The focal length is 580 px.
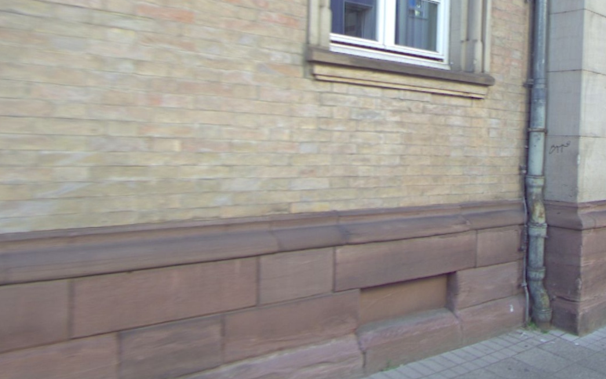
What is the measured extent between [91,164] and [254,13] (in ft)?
3.48

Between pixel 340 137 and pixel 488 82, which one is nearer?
pixel 340 137

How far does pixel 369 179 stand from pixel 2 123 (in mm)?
1901

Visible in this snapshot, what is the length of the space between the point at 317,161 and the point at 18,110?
4.82 feet

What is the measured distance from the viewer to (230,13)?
289cm

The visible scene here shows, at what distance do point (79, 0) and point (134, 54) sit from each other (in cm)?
30

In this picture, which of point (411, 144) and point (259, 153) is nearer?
point (259, 153)

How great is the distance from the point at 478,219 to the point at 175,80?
2.24m

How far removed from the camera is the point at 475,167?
3.99 m

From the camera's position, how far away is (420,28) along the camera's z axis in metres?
4.37

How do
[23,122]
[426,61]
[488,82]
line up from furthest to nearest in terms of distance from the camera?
[488,82]
[426,61]
[23,122]

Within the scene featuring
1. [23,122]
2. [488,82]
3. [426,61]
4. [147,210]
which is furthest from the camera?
[488,82]

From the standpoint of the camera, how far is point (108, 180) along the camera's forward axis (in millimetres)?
2652

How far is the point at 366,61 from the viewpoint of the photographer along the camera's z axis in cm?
330

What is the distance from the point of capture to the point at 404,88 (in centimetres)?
356

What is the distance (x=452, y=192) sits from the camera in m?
3.87

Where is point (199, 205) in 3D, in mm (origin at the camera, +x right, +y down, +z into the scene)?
(-497, 71, 2881)

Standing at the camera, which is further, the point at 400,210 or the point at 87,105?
the point at 400,210

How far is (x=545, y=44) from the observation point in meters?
4.14

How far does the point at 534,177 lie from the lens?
423 centimetres

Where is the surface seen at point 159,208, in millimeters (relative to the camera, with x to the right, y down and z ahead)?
(-663, 83, 2792)

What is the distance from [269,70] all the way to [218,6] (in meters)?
0.40

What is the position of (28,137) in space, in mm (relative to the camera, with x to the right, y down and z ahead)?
(-1103, -206, 2467)
